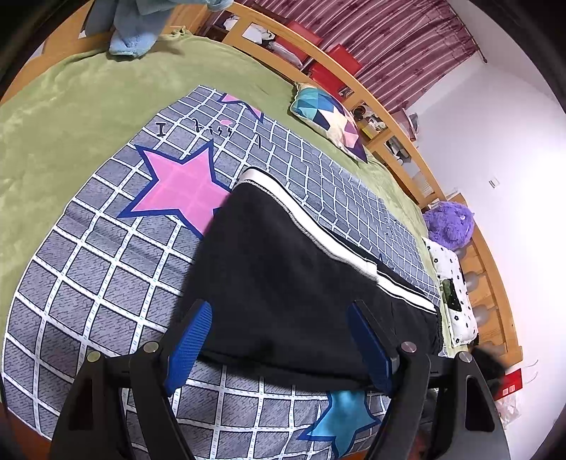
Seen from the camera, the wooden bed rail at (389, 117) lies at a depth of 87.6 centimeters.
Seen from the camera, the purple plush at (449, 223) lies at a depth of 112.3 centimeters.
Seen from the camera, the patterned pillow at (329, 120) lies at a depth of 66.0 centimeters.
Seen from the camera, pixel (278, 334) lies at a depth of 19.7 centimeters.
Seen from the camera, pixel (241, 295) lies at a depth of 20.3 centimeters.
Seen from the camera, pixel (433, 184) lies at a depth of 117.6 centimeters.
